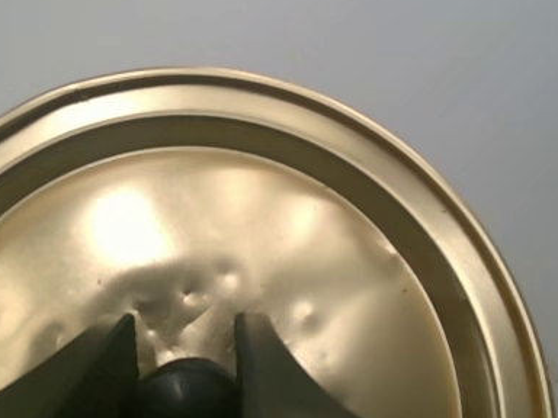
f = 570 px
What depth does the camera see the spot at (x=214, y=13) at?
341mm
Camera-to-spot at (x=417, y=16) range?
360mm
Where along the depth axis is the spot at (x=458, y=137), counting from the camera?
358mm
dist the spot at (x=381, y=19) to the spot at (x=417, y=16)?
24mm
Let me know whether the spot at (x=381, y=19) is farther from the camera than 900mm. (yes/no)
No
